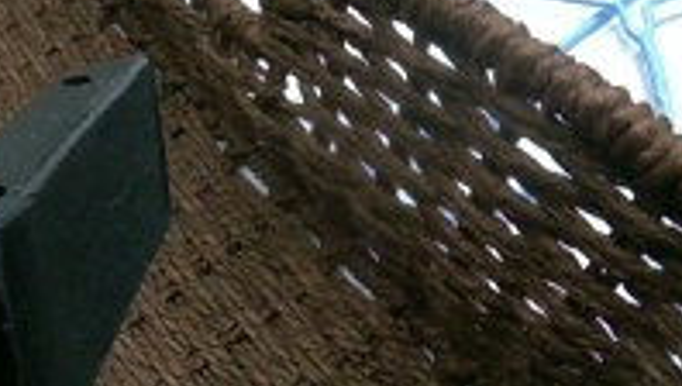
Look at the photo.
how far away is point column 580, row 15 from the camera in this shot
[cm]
30.6 centimetres
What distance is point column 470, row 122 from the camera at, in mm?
148 millimetres
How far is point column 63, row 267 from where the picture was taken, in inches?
3.2 inches
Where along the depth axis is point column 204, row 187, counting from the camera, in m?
0.257 metres
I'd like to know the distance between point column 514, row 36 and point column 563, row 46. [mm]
178 millimetres
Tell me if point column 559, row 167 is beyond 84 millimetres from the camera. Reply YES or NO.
YES
